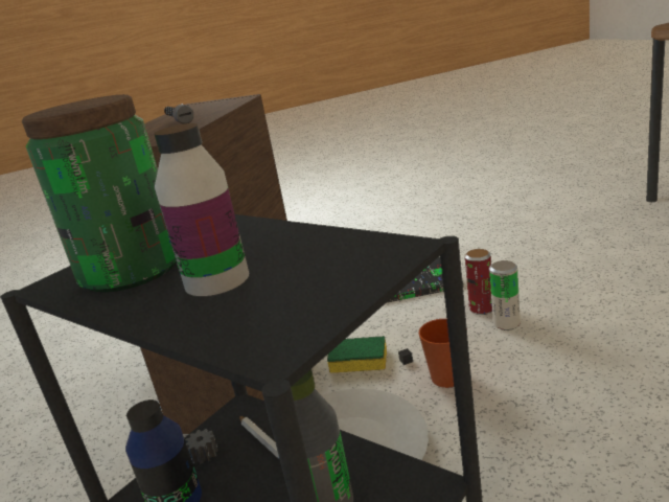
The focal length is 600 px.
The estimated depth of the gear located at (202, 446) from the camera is 24.5 in.
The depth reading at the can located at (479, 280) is 48.5 in.
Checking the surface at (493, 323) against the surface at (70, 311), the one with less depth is the surface at (70, 311).
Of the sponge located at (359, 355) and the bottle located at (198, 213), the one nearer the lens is the bottle.
